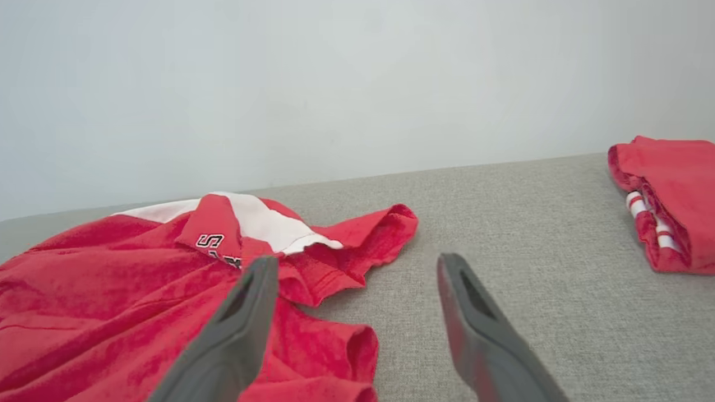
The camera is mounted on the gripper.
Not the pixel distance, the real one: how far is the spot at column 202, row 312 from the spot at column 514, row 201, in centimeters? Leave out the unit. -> 24.9
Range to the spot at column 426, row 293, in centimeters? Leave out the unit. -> 24.1
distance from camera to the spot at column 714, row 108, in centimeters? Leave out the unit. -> 52.7
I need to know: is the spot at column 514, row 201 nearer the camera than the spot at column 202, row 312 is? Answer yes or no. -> no
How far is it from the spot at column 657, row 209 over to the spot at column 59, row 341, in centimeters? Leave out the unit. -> 37.2
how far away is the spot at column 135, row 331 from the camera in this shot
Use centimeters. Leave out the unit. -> 22.5
